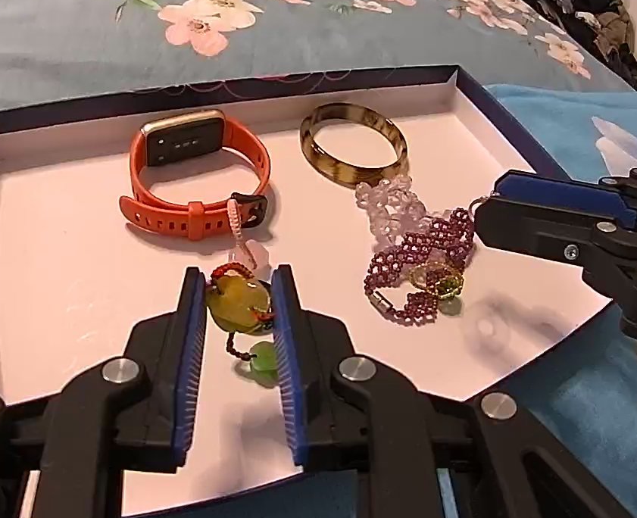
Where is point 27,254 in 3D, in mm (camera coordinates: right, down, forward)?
(-122, 3, 172)

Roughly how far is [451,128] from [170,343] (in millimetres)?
258

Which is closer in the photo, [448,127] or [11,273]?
[11,273]

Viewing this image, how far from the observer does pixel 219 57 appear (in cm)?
39.8

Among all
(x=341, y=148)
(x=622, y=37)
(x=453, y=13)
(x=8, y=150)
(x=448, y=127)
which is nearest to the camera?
(x=8, y=150)

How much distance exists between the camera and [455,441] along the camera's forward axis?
7.7 centimetres

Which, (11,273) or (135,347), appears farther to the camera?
(11,273)

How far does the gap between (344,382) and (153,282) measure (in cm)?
12.2

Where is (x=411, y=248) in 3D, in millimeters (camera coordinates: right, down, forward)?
(42, -4, 209)

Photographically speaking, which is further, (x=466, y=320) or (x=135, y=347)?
(x=466, y=320)

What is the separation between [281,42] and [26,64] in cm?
25.5

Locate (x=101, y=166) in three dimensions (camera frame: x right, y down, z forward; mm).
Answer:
(-107, -44, 210)

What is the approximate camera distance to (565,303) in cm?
22.5

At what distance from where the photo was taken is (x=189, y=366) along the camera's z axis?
0.290ft

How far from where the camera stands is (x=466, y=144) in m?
0.289

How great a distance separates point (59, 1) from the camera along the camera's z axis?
36.6 cm

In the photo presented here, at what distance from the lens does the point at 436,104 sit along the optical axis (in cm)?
29.9

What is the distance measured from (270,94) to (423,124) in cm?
10.7

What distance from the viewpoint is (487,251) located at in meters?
0.235

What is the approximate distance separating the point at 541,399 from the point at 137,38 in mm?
422

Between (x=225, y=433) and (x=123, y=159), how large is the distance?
0.470 feet

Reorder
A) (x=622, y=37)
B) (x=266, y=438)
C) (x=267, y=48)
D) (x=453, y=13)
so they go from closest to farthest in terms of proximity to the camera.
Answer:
(x=266, y=438) < (x=267, y=48) < (x=453, y=13) < (x=622, y=37)

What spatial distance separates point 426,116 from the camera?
0.972ft
